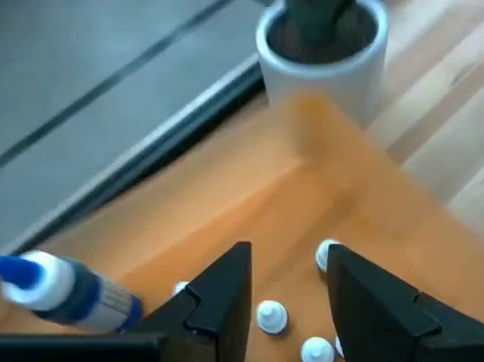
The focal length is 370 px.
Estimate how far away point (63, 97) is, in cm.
163.8
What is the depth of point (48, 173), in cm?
144.5
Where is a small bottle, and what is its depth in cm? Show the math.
Location: (51, 284)
Edge pixels: (51, 321), (69, 260)
Size in the image = √((69 - 51)² + (321 - 260)²) = 64 px
Actual size ≈ 3.2 cm
Distance = focal length · actual size / size in the image = 370 · 3.2 / 64 = 18.5 cm
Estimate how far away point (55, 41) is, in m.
1.858
